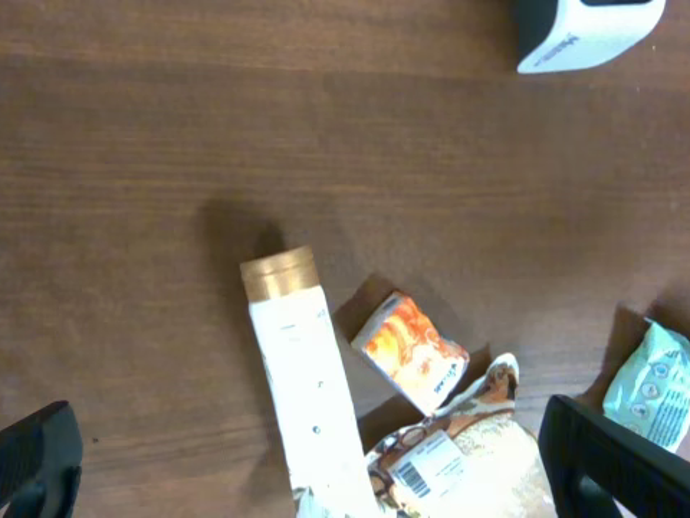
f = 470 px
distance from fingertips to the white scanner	34.3 cm
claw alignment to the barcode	6.6 cm right; 20.2 cm down
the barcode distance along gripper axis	15.2 cm
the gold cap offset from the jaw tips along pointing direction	17.9 cm
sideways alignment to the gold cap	1.9 cm left
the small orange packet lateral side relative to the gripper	right
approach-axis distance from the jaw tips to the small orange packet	19.1 cm
